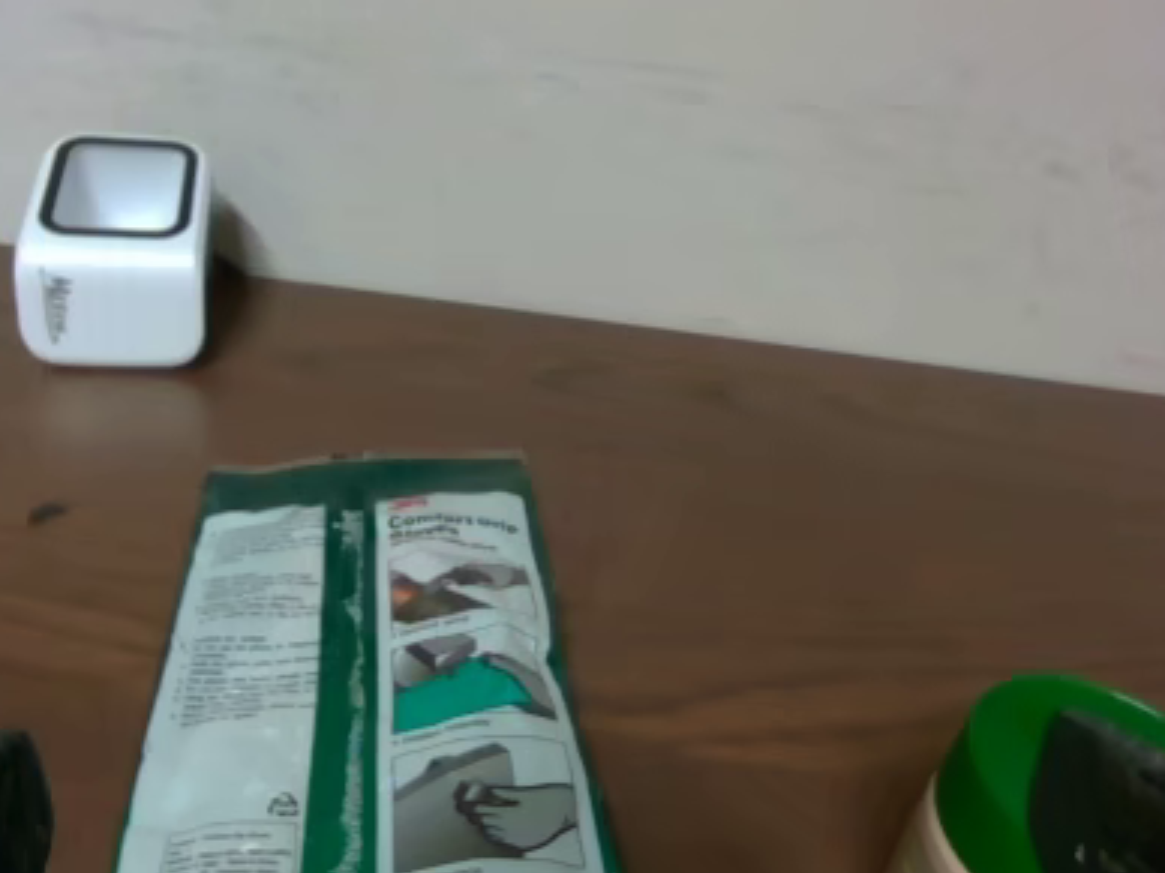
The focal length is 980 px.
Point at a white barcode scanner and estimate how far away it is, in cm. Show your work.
Location: (115, 241)
Edge pixels: (16, 250), (205, 250)
Span in pixels = 205 − 16 = 189 px
True span ≈ 8.8 cm
Depth = focal length × true span / span in pixels = 980 × 8.8 / 189 = 45.6 cm
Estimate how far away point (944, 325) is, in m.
0.611
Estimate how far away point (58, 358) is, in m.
0.488
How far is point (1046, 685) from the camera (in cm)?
24.4
